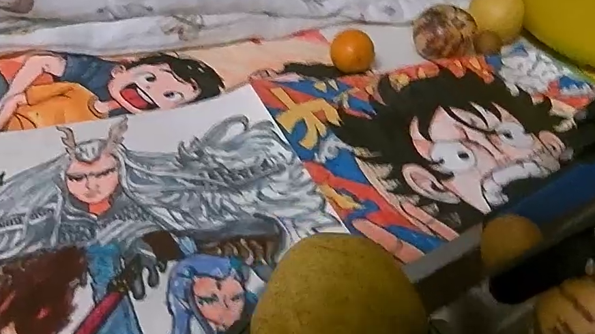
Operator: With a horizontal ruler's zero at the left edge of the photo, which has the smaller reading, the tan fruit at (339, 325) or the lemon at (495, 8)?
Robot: the tan fruit
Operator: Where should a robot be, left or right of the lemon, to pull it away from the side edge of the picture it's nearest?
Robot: left
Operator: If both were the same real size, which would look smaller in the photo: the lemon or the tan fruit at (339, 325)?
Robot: the lemon
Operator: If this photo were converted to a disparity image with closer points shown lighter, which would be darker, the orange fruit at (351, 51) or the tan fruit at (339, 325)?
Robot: the orange fruit
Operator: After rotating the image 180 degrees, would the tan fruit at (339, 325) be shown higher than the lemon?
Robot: yes
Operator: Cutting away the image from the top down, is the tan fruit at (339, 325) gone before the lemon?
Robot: no
